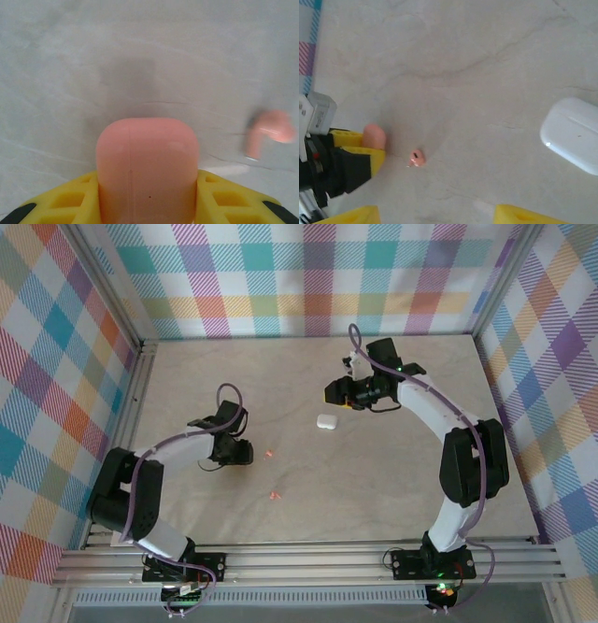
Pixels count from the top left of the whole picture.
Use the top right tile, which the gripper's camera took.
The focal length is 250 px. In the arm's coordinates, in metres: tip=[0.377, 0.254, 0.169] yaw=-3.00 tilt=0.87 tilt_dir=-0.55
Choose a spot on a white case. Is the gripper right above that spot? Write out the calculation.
White case: at (589, 135)
Where the gripper would land: (562, 171)
Gap right in the picture ≈ 0.026 m
Gap up in the picture ≈ 0.031 m
Picture right, in the arm's axes = (cos(yaw), sin(yaw)) = (cos(-3.00), sin(-3.00)) = (-0.990, -0.141)
Picture up, in the arm's axes = (-sin(yaw), cos(yaw)) = (0.141, -0.990)
Move = gap right × picture right + gap up × picture up = 0.026 × (-0.990, -0.141) + 0.031 × (0.141, -0.990) = (-0.021, -0.034) m
Target = tip + move = (0.377, 0.254) + (-0.021, -0.034) = (0.356, 0.220) m
Length of the move = √((-0.021)² + (-0.034)²) = 0.040 m
Lined up (within 0.02 m)? 0.040 ≥ 0.02, so no
